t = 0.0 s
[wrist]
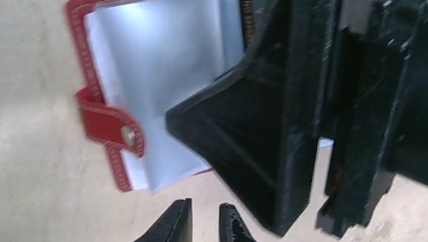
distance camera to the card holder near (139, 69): 22cm
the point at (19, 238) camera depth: 23cm
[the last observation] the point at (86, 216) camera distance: 24cm
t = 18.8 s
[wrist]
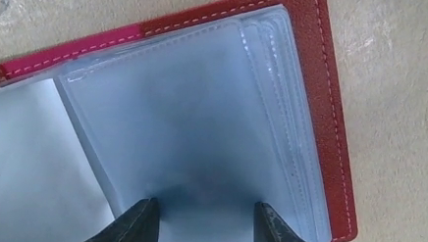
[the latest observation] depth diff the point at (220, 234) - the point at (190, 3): 2cm
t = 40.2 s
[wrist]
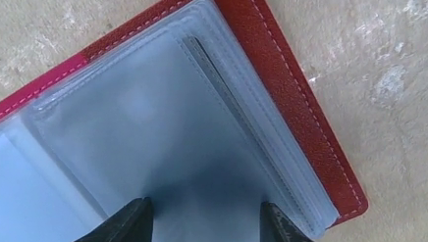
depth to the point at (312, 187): 15cm
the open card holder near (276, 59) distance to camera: 14cm
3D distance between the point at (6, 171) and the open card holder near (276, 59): 10cm
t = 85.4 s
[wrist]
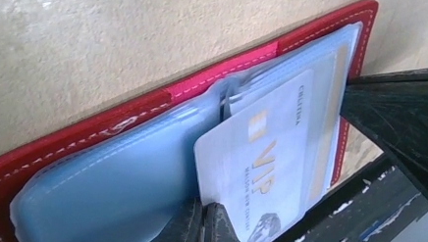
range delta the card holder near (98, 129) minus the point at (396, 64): -11cm
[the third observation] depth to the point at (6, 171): 15cm
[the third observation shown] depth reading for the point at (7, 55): 14cm
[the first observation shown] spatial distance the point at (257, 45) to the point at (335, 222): 6cm
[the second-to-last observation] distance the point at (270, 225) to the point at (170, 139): 5cm
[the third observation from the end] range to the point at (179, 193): 15cm
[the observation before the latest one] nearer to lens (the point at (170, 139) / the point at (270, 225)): the point at (270, 225)
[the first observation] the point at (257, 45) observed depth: 12cm
